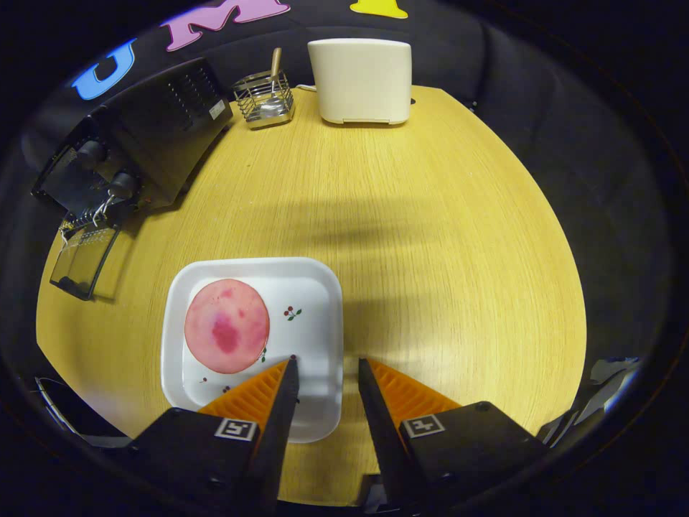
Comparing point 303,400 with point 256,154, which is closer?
point 303,400

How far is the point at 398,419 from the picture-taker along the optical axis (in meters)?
0.072

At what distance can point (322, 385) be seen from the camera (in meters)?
0.141

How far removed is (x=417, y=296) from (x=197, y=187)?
29.4 cm

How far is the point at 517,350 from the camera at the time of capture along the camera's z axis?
141 millimetres

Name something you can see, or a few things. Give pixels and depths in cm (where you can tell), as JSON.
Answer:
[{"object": "table", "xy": [438, 237], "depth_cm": 19.3}, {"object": "cream-coloured appliance", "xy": [361, 80]}, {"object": "small wire basket", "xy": [264, 99]}, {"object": "white square plate", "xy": [312, 302], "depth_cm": 17.1}, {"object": "black toaster oven", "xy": [140, 140]}]

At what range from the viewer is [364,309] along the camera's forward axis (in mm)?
167

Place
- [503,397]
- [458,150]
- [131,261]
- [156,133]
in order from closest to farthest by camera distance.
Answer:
[503,397] < [156,133] < [131,261] < [458,150]

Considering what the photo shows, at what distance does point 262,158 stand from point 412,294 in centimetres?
25.4

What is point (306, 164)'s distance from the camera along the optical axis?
0.815 ft

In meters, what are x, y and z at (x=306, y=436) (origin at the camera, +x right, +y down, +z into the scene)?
(-0.023, 0.138, 0.113)

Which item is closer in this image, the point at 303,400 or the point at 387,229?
the point at 303,400

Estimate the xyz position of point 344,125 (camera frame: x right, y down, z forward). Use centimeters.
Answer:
(0.4, -22.2, 29.1)

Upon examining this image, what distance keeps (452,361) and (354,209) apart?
16.8 cm

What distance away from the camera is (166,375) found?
0.130 meters

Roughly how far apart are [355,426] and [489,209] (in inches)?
10.00

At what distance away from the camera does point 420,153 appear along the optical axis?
251 millimetres

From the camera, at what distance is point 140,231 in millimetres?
225
